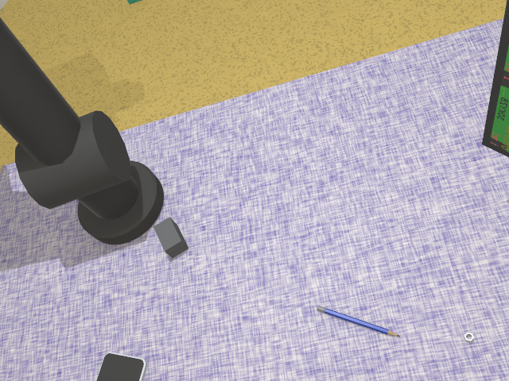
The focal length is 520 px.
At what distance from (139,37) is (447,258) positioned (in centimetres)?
217.9

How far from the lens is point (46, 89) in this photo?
643 millimetres

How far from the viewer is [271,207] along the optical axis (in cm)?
79.5

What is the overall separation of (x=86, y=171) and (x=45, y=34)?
2.38m

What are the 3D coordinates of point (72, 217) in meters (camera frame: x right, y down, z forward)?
(-0.316, 0.046, 0.895)

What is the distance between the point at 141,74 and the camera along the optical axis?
7.845 feet

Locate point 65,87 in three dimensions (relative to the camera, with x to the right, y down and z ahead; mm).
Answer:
(-914, -498, 2496)

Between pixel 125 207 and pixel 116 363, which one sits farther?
pixel 125 207

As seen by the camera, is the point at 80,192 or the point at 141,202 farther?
the point at 141,202

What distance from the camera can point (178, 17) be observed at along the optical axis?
8.250 ft

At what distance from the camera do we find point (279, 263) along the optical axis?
29.39 inches

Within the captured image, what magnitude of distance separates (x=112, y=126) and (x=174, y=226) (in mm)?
177

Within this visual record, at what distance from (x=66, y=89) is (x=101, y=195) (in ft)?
6.29

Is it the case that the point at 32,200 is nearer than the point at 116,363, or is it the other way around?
the point at 116,363

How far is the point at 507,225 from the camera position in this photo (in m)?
0.68

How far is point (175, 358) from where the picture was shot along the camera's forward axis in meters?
0.72

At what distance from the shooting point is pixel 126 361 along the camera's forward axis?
2.397 feet
